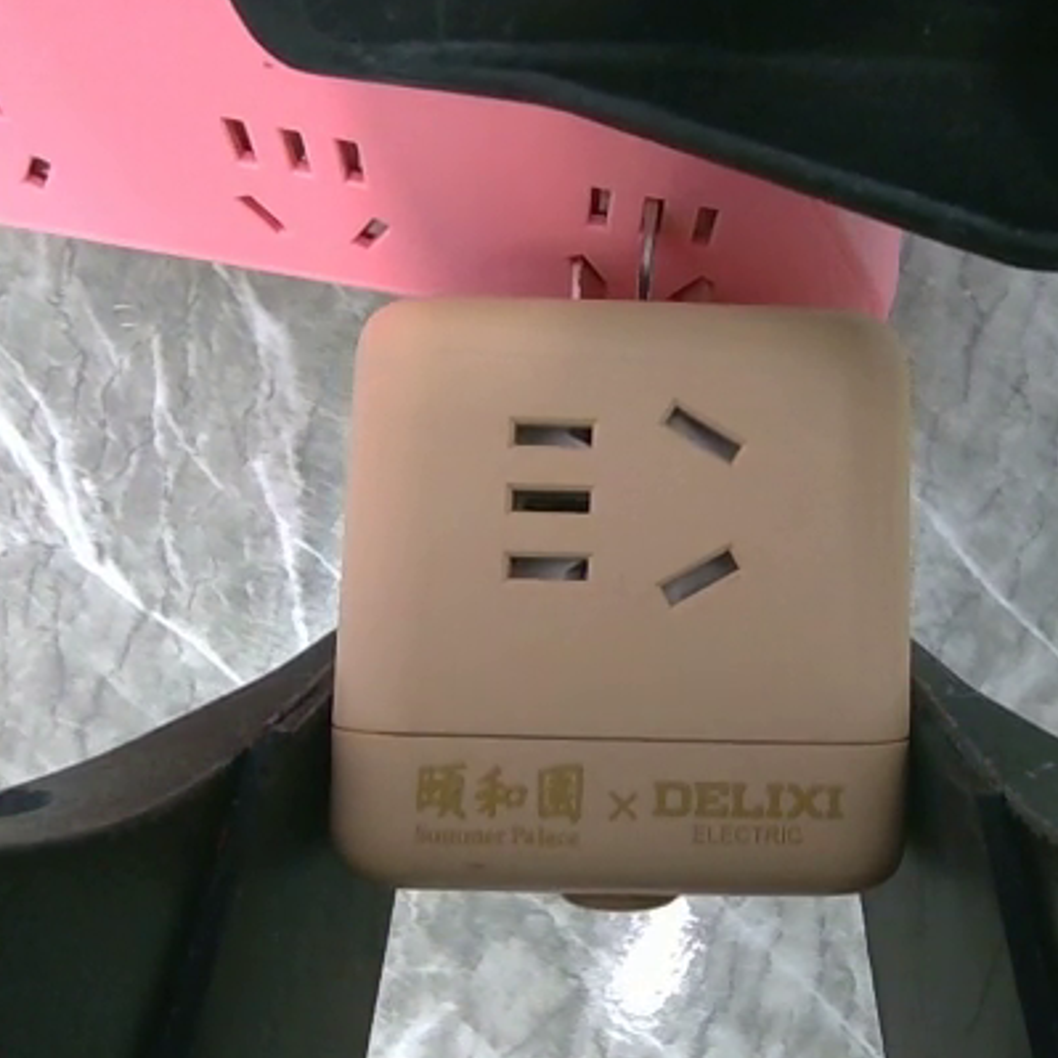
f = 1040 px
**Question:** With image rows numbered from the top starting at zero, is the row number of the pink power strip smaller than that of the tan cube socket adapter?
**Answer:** Yes.

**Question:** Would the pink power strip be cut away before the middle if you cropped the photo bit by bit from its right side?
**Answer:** No.

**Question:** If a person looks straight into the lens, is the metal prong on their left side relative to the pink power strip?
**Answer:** Yes.

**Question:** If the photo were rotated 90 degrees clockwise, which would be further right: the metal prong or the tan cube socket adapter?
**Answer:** The metal prong.

